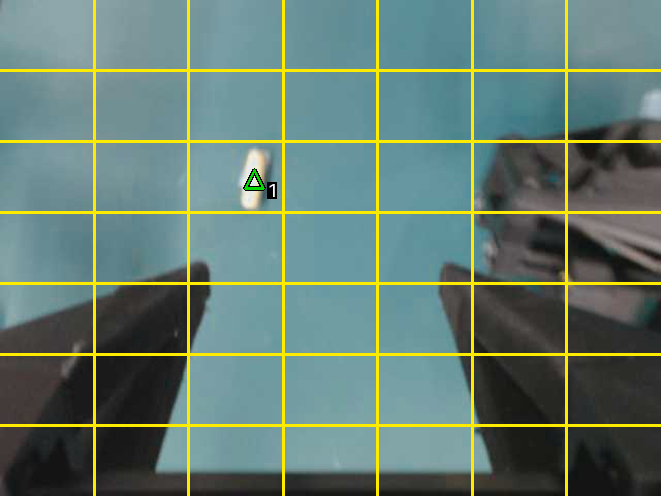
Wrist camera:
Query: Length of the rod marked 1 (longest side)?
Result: ~3.0 cm
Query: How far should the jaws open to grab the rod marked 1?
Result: ~1.5 cm
